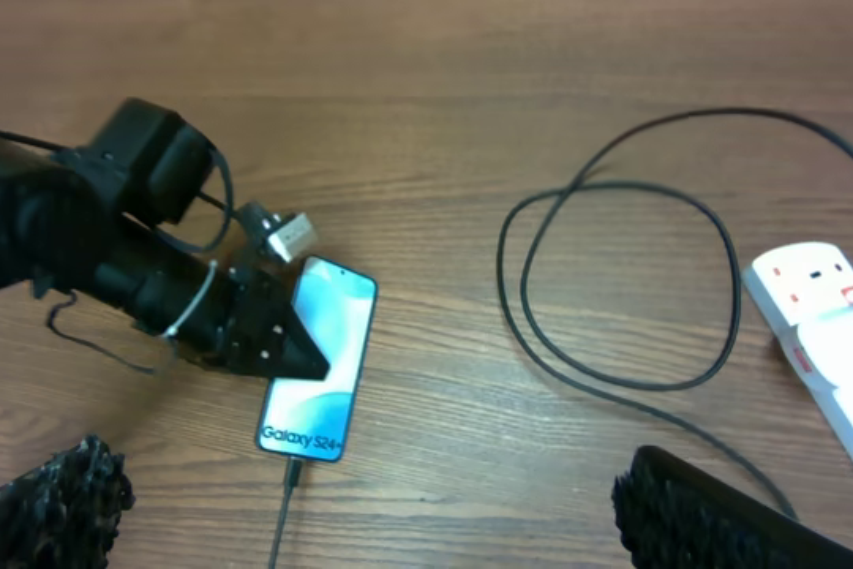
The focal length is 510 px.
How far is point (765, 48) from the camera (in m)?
0.477
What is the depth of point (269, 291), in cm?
36.2
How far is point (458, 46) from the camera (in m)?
0.548
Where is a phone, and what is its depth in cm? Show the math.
Position in the image: (341, 324)
Opposite edges: (296, 458), (342, 267)
Size in the image = √((342 − 296)² + (458 − 267)²) = 196 px
Physical size ≈ 16.2 cm
Distance from the camera = focal length × physical size / size in the image = 510 × 16.2 / 196 = 42.2 cm
